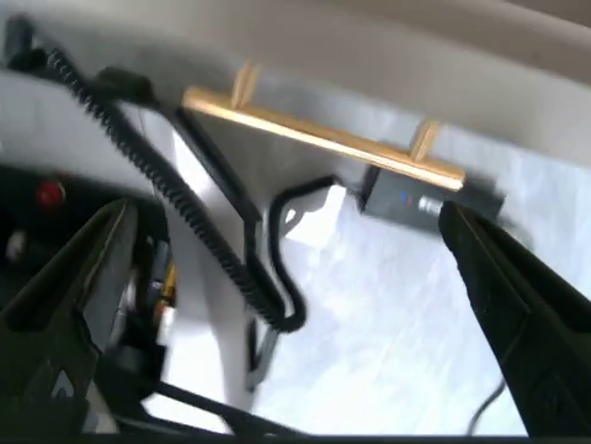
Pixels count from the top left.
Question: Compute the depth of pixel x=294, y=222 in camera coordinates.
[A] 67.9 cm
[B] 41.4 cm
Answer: A

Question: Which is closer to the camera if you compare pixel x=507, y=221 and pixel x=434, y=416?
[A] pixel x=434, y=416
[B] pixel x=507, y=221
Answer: B

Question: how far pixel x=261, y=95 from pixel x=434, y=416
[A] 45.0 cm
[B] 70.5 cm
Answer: B

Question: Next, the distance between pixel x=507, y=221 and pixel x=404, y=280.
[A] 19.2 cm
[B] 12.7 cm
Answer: A

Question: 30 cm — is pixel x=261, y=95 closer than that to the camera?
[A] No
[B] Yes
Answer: A

